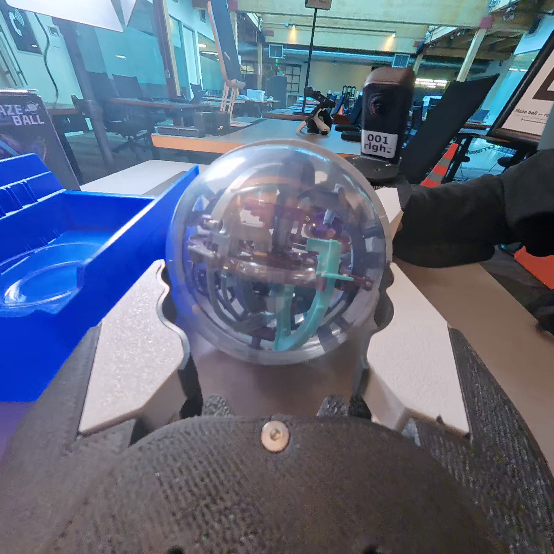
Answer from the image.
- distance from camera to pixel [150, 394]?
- 62 mm or so.
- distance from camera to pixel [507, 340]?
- 238 mm or so.
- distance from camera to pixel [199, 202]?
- 128 mm or so.
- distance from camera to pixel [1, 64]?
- 3278 mm or so.
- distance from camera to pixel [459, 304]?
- 277 mm or so.
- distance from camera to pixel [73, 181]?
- 362 mm or so.
